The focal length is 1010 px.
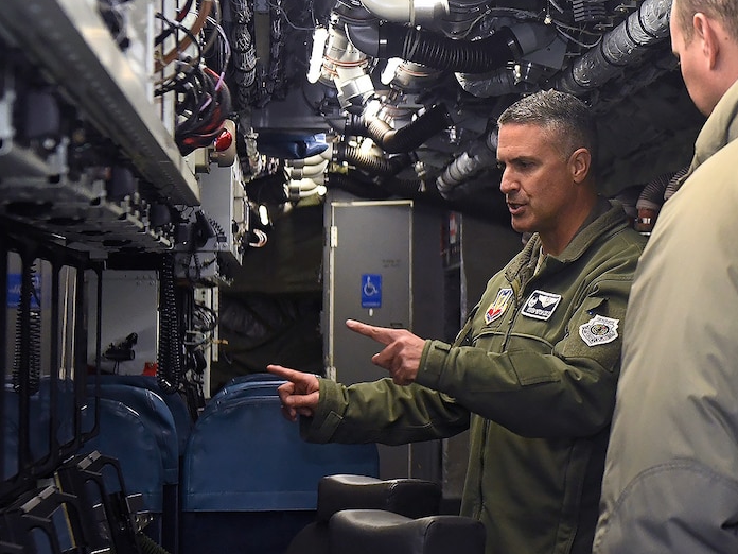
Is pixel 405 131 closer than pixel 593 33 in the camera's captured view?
No

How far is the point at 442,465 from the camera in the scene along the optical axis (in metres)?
9.24

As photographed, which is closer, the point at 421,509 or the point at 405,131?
the point at 421,509

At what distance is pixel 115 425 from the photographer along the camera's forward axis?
3537 millimetres

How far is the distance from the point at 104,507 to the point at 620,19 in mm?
2706

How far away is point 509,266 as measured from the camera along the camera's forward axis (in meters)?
3.01

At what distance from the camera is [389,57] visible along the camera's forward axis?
15.4 feet

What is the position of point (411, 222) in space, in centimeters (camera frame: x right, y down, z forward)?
(43, -55, 1020)

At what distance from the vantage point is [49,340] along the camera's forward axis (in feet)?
8.40

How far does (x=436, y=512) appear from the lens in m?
3.20

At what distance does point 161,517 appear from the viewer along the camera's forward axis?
3630 millimetres

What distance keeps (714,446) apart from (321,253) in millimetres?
9815

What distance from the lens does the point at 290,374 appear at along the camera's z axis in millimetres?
2747

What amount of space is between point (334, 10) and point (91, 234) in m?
2.46

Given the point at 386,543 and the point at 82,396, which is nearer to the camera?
the point at 386,543

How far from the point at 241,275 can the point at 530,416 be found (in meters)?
8.87

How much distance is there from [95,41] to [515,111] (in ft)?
5.93

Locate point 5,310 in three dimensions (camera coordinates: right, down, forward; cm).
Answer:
(-69, 6, 193)

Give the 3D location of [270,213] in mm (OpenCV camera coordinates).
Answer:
(-1071, -686, 11113)

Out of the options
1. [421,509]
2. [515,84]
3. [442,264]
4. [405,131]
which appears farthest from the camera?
[442,264]

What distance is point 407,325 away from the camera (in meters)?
10.1

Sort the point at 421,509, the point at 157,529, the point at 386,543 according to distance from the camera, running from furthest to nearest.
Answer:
the point at 157,529
the point at 421,509
the point at 386,543

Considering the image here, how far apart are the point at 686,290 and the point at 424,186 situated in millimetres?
7912
